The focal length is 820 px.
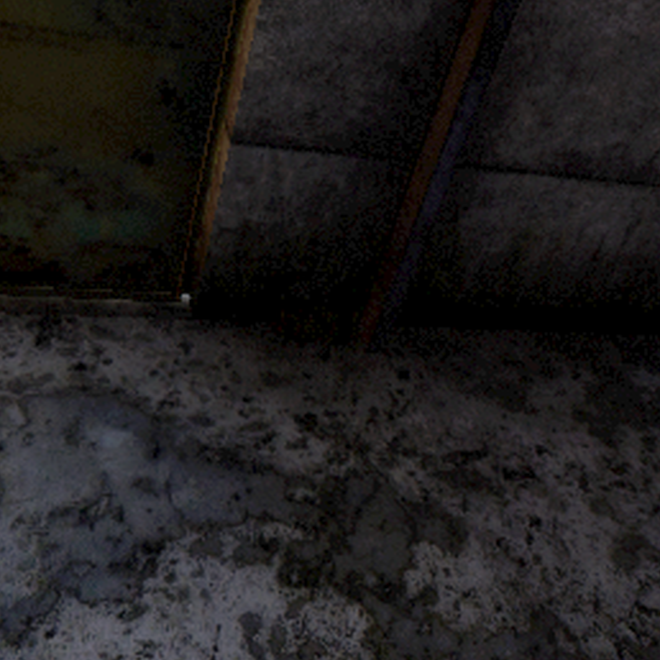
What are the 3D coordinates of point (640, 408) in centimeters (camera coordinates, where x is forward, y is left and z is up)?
(523, -191, -45)

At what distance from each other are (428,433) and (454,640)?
117 centimetres

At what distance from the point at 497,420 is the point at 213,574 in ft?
6.39

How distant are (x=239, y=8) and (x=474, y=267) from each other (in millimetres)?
2172

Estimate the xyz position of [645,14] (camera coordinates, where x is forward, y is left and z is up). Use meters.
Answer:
(4.13, -1.63, 1.65)

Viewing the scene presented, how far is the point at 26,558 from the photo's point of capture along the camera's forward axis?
340cm

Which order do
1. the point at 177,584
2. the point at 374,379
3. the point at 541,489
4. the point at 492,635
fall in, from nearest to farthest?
1. the point at 177,584
2. the point at 492,635
3. the point at 541,489
4. the point at 374,379

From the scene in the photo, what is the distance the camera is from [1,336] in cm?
427

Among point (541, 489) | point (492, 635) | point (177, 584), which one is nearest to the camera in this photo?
point (177, 584)

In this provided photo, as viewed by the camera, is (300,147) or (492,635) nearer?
(492,635)

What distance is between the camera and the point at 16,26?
3.59 m

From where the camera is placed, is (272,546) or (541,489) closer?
(272,546)

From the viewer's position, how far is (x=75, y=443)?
12.8ft

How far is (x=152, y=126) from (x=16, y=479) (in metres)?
1.82

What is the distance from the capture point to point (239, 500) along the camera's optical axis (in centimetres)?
390

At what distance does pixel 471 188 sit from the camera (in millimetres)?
4617

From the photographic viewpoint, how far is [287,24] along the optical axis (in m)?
3.69

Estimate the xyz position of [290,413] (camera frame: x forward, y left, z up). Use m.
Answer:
(4.40, 0.22, -0.41)

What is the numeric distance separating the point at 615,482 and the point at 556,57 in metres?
2.32

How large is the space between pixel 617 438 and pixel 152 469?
2.71m

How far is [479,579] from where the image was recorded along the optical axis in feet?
12.9

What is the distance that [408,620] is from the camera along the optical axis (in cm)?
367

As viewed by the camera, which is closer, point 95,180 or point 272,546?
point 272,546
